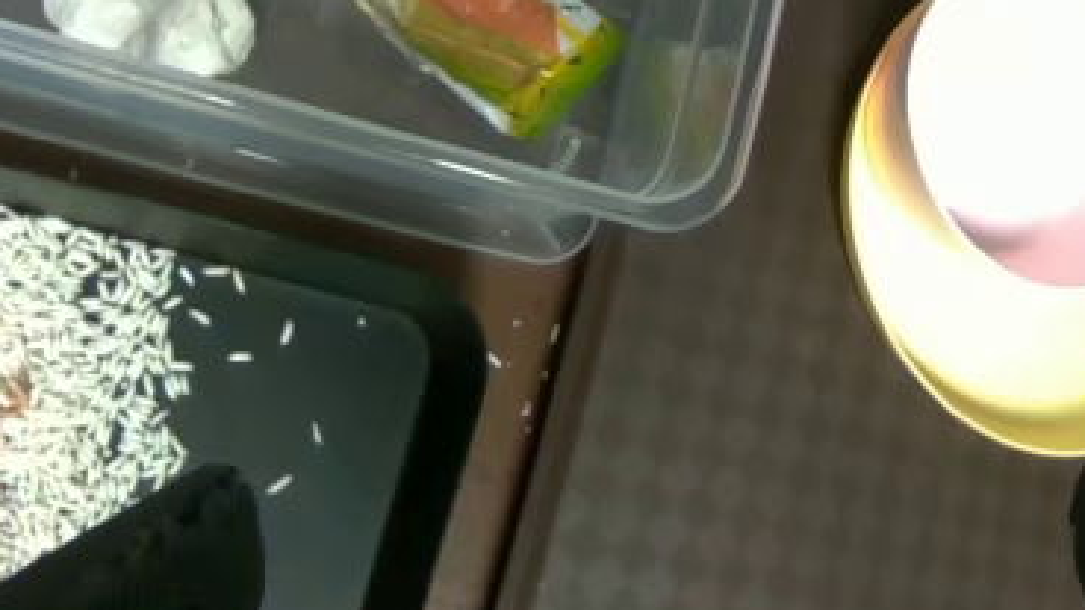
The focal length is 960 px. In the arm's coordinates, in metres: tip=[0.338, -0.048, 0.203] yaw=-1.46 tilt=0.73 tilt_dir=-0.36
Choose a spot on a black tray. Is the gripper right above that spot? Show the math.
Black tray: at (375, 375)
Spot straight below the gripper: (392, 400)
Error right in the image ~ -0.005 m
Error up in the image ~ 0.007 m
Image right, in the arm's axes = (cos(yaw), sin(yaw)) = (cos(-1.46), sin(-1.46)) = (0.111, -0.994)
Image up, in the arm's axes = (-sin(yaw), cos(yaw)) = (0.994, 0.111)
Move = error right * image right + error up * image up = -0.005 * (0.111, -0.994) + 0.007 * (0.994, 0.111) = (0.006, 0.006) m
New position = tip + move = (0.338, -0.048) + (0.006, 0.006) = (0.344, -0.042) m
Distance to move = sqrt(0.006**2 + 0.006**2) = 0.008 m
Lined up (within 0.02 m)? 0.008 < 0.02, so yes
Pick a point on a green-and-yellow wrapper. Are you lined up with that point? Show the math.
Green-and-yellow wrapper: at (467, 4)
Spot straight below the gripper: (392, 400)
Error right in the image ~ 0.012 m
Error up in the image ~ 0.120 m
Image right, in the arm's axes = (cos(yaw), sin(yaw)) = (cos(-1.46), sin(-1.46)) = (0.111, -0.994)
Image up, in the arm's axes = (-sin(yaw), cos(yaw)) = (0.994, 0.111)
Move = error right * image right + error up * image up = 0.012 * (0.111, -0.994) + 0.120 * (0.994, 0.111) = (0.121, 0.001) m
New position = tip + move = (0.338, -0.048) + (0.121, 0.001) = (0.459, -0.047) m
Distance to move = sqrt(0.121**2 + 0.001**2) = 0.121 m
Lined up (within 0.02 m)? 0.121 >= 0.02, so no
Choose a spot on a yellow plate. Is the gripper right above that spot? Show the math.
Yellow plate: at (1056, 363)
Spot straight below the gripper: (392, 400)
Error right in the image ~ 0.249 m
Error up in the image ~ 0.012 m
Image right, in the arm's axes = (cos(yaw), sin(yaw)) = (cos(-1.46), sin(-1.46)) = (0.111, -0.994)
Image up, in the arm's axes = (-sin(yaw), cos(yaw)) = (0.994, 0.111)
Move = error right * image right + error up * image up = 0.249 * (0.111, -0.994) + 0.012 * (0.994, 0.111) = (0.040, -0.246) m
New position = tip + move = (0.338, -0.048) + (0.040, -0.246) = (0.378, -0.294) m
Distance to move = sqrt(0.040**2 + (-0.246)**2) = 0.249 m
Lined up (within 0.02 m)? 0.249 >= 0.02, so no
